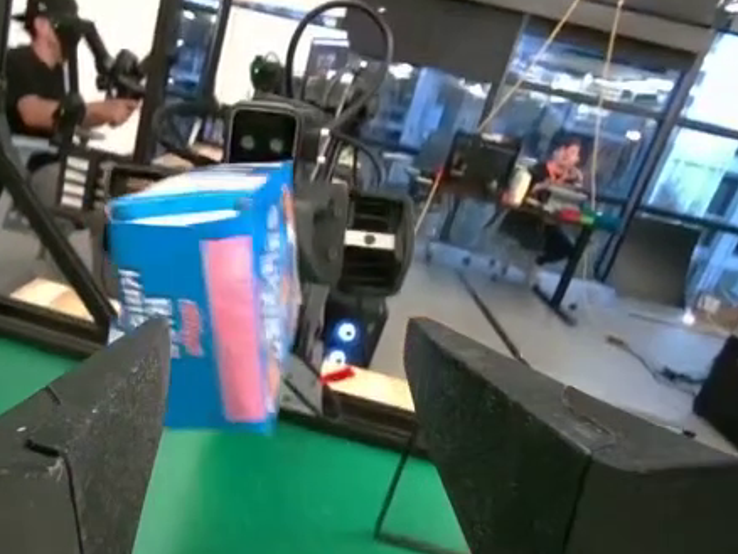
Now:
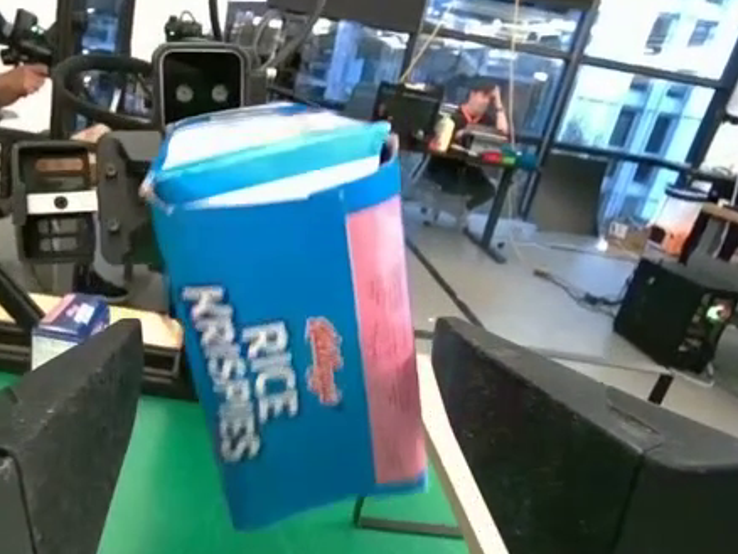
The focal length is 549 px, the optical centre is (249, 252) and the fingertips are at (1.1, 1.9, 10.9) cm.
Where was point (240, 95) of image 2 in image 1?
[292, 148]
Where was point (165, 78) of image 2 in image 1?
[234, 129]
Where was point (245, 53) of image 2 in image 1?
[301, 115]
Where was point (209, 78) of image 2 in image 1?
[270, 132]
